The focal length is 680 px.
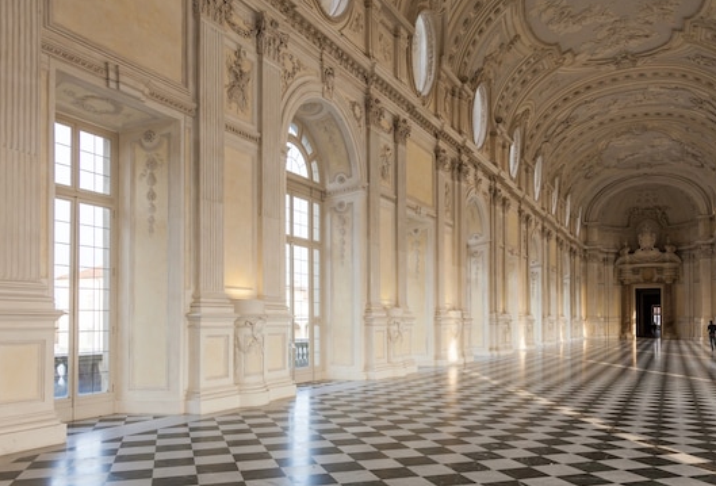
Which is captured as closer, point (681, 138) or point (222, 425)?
point (222, 425)

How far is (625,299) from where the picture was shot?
46.5 metres

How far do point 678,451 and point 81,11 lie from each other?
25.8 feet

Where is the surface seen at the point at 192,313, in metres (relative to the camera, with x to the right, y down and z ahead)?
(-2.20, 0.94, 9.14)

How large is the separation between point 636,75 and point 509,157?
238 inches

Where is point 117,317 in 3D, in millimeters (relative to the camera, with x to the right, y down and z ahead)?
(-3286, 1018, 9362)

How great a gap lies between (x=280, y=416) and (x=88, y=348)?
264 centimetres

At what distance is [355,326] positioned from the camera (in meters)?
13.8

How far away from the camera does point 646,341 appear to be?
121 feet

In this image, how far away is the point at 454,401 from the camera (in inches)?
407

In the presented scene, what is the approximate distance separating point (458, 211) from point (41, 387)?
1426 centimetres

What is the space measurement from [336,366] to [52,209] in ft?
25.6

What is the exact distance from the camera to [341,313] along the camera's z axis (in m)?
14.0

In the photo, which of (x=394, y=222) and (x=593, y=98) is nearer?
(x=394, y=222)

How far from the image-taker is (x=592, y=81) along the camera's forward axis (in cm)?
2742

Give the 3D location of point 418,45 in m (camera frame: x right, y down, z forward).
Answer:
(1.59, -5.14, 17.77)

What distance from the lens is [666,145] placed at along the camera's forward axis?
36.9 meters

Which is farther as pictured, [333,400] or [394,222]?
[394,222]

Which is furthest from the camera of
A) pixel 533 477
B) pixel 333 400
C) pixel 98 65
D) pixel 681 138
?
pixel 681 138

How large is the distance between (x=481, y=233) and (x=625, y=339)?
22.8 meters

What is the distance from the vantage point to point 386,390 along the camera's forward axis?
11.8 metres

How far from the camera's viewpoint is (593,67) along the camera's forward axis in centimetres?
2583

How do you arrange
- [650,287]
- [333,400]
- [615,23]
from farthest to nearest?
[650,287] > [615,23] > [333,400]
